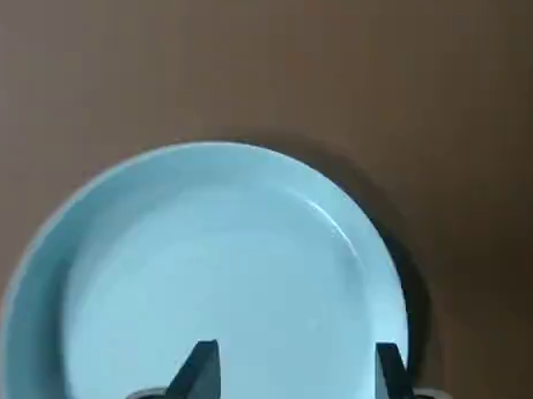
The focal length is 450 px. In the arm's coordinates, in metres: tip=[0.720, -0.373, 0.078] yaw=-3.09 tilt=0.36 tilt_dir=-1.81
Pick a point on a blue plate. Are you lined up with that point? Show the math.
Blue plate: pixel (202, 293)
Where the gripper would land: (293, 343)
Offset right in the picture ≈ -0.044 m
Offset up in the picture ≈ 0.024 m
Picture right, in the arm's axes = (cos(yaw), sin(yaw)) = (cos(-3.09), sin(-3.09)) = (-0.999, -0.052)
Picture up, in the arm's axes = (-sin(yaw), cos(yaw)) = (0.052, -0.999)
Move = offset right × picture right + offset up × picture up = -0.044 × (-0.999, -0.052) + 0.024 × (0.052, -0.999) = (0.045, -0.022) m
Target = tip + move = (0.720, -0.373) + (0.045, -0.022) = (0.765, -0.395) m
Distance to move = √(0.045² + (-0.022)²) = 0.050 m
Lined up (within 0.02 m)? 0.050 ≥ 0.02, so no
